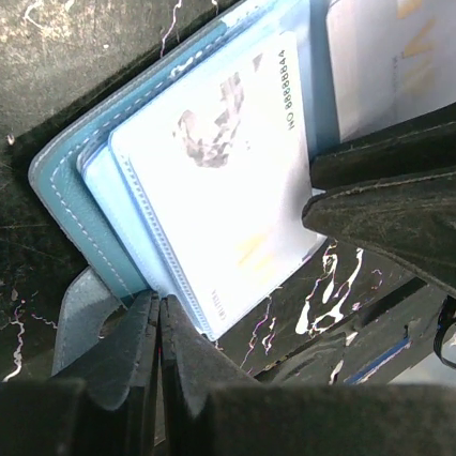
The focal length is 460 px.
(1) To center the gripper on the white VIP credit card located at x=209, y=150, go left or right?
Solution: right
